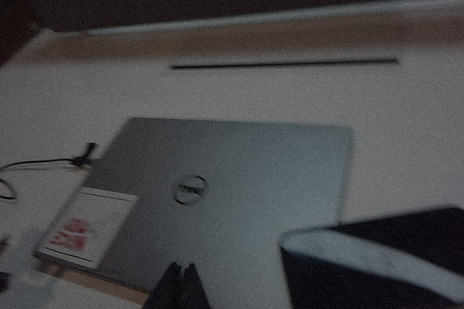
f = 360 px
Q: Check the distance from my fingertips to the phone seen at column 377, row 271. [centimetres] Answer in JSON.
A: {"value_cm": 25.2}
